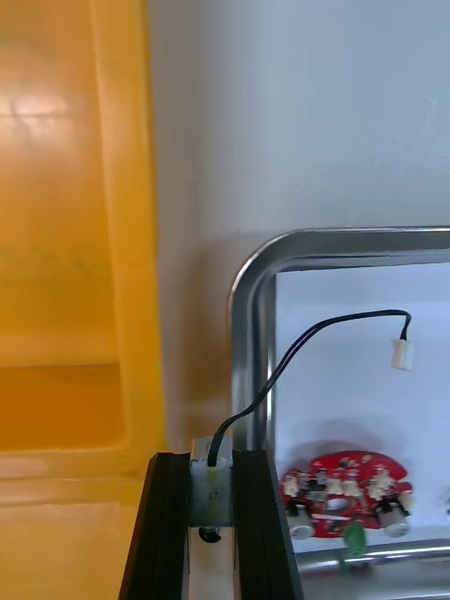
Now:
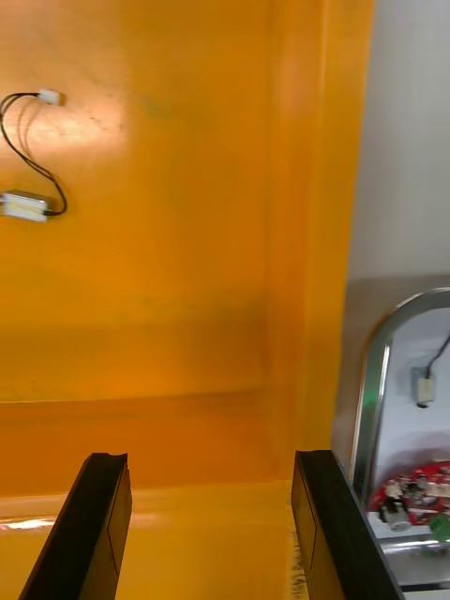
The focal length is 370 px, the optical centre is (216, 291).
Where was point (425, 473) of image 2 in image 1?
[324, 467]
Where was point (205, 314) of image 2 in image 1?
[66, 266]
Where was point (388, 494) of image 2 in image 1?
[286, 493]
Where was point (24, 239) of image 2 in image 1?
out of view
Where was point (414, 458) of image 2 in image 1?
[318, 451]
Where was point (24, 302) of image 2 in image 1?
out of view
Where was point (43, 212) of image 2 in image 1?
out of view
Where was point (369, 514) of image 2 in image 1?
hidden
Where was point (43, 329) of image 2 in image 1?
out of view
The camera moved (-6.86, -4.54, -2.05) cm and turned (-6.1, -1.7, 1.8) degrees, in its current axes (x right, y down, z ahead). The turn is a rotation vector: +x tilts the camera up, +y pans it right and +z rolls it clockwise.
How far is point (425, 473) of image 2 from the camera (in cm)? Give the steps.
In image 1: (324, 467)
Lens distortion: small
Without the rotation = (324, 467) rotated by (6.1, 1.7, -1.8) degrees = (336, 419)
Shift in x = 336 - 425 = -89 px
Pixels from centre = 336 - 216 = 120 px
Depth = (focal length * move right - pixels from centre * move ahead) / shift = (370 * (-6.86) - 120 * (-2.05)) / (-89) = (-2538.2 - (-246)) / (-89) = -2292.2 / (-89) = 25.8 cm
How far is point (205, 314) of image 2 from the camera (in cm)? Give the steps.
In image 1: (66, 266)
Lens distortion: small
Without the rotation = (66, 266) rotated by (6.1, 1.7, -1.8) degrees = (76, 231)
Shift in x = 76 - 205 = -129 px
Pixels from centre = 76 - 216 = -140 px
Depth = (focal length * move right - pixels from centre * move ahead) / shift = (370 * (-6.86) - (-140) * (-2.05)) / (-129) = (-2538.2 - 287) / (-129) = -2825.2 / (-129) = 21.9 cm
